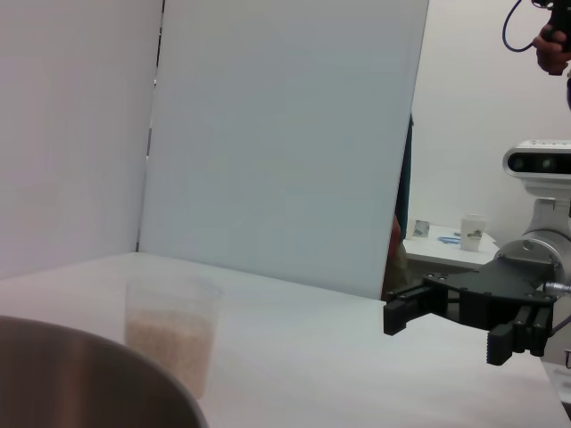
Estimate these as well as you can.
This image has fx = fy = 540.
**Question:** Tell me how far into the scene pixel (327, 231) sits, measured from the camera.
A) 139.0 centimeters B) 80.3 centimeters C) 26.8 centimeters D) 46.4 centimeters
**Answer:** B) 80.3 centimeters

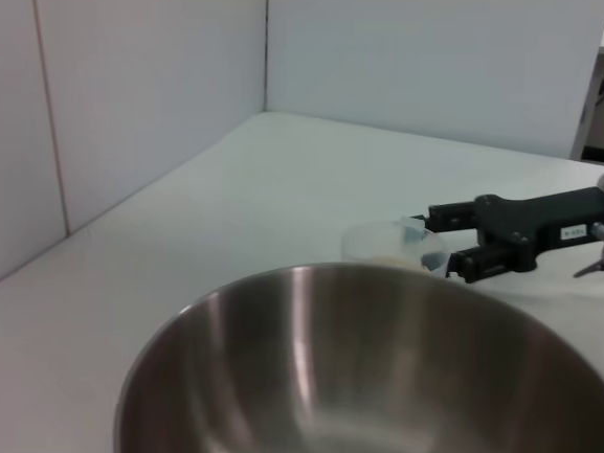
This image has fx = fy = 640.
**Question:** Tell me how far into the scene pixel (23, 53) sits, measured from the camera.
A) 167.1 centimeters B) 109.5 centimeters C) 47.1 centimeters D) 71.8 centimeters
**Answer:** C) 47.1 centimeters

